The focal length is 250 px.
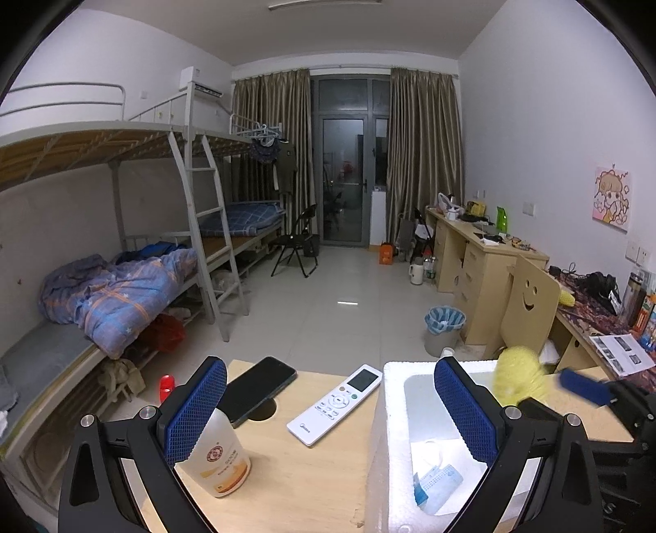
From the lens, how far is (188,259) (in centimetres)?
141.8

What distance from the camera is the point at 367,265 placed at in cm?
306.0

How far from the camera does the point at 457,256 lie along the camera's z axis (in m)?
2.192

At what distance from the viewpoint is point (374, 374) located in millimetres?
423

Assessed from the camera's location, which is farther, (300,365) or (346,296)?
(346,296)

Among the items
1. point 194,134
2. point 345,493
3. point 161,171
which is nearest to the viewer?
point 345,493

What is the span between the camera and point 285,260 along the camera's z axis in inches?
126.79

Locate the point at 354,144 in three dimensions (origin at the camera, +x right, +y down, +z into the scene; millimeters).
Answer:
(347, -1999, 3184)

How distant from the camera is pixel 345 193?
11.443ft

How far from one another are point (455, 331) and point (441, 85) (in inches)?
130.52

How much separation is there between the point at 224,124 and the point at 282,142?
1178mm

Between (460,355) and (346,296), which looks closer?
(460,355)

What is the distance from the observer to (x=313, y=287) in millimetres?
2503

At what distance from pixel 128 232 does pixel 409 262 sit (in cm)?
318.6

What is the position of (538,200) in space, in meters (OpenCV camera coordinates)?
(1.564, -0.638, 1.331)

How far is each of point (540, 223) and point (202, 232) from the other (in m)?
3.360

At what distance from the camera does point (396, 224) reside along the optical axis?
328.0 centimetres

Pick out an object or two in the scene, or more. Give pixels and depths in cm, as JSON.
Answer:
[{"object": "white remote", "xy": [336, 404], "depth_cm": 36.0}, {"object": "table", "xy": [320, 480], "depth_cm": 25.8}, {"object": "box", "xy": [383, 410], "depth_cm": 20.4}, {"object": "white bottle", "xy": [219, 459], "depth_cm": 20.0}, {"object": "dark phone", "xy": [258, 388], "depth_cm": 39.7}]
